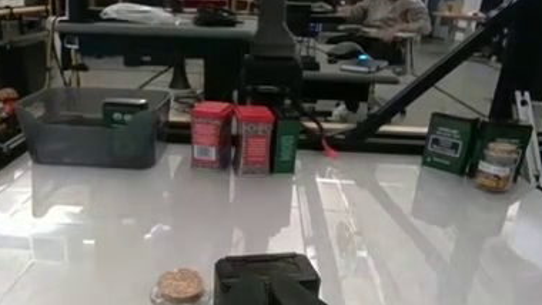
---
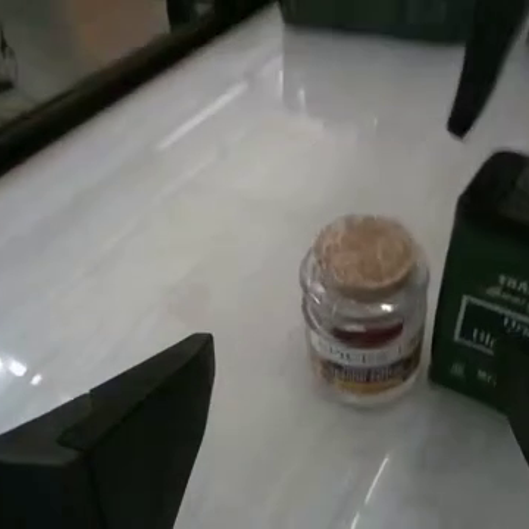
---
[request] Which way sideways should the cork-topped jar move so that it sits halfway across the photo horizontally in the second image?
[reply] left
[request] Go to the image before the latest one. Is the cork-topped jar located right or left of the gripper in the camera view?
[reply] left
